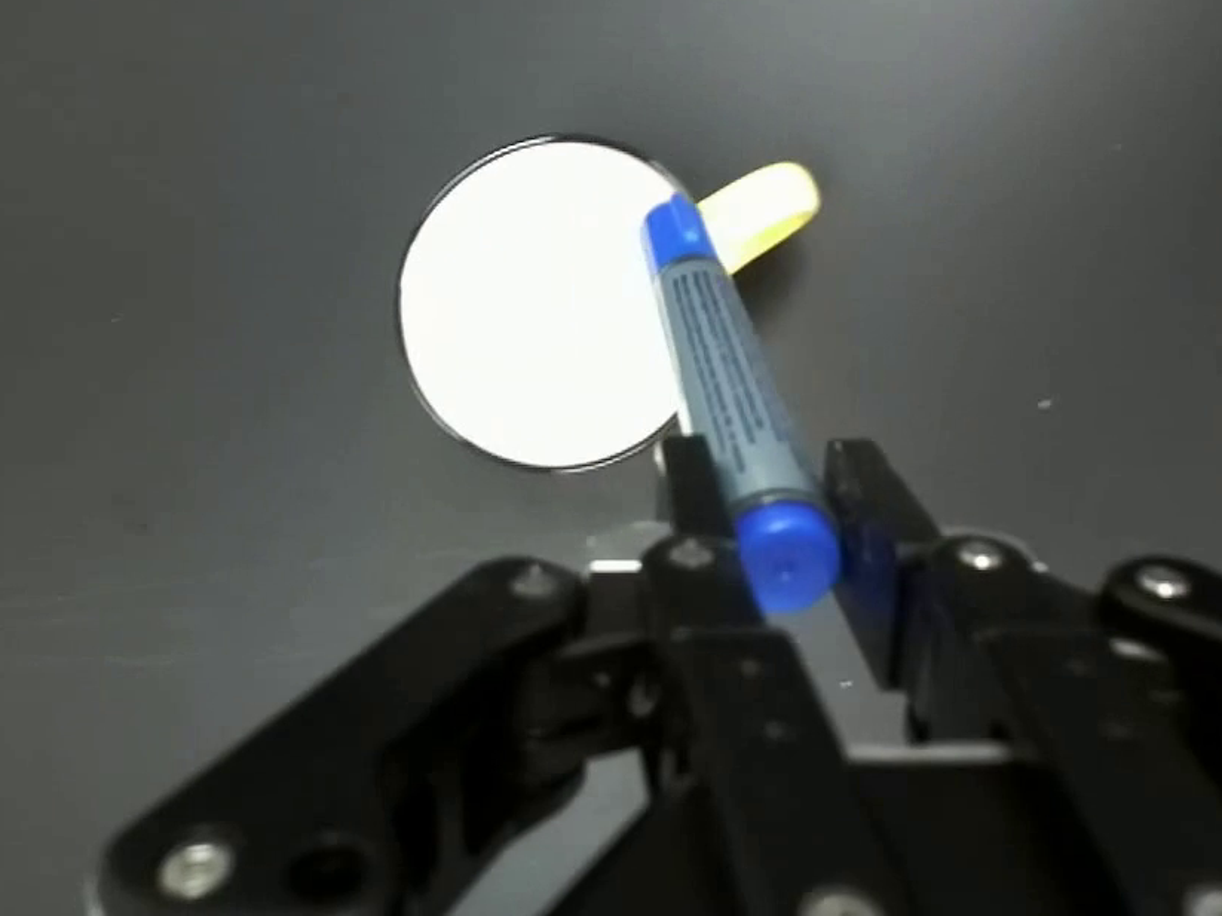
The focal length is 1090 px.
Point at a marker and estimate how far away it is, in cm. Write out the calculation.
Position in the image: (731, 367)
Edge pixels: (682, 425), (773, 387)
Apparent size = sqrt((773 - 682)**2 + (425 - 387)**2) = 99 px
Real size ~ 1.7 cm
Distance from the camera = focal length * real size / apparent size = 1090 * 1.7 / 99 = 18.7 cm
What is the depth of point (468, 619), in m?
0.11
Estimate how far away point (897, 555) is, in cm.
13.5
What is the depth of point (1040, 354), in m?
0.36
